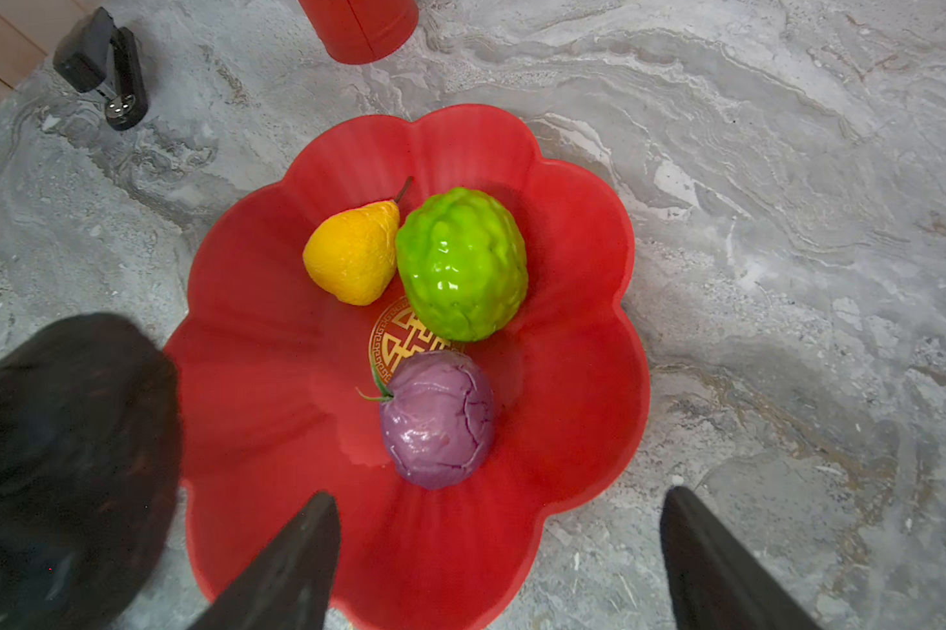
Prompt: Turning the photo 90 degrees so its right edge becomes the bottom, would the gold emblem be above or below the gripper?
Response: above

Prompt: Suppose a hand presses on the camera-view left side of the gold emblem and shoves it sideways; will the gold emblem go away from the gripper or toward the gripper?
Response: toward the gripper

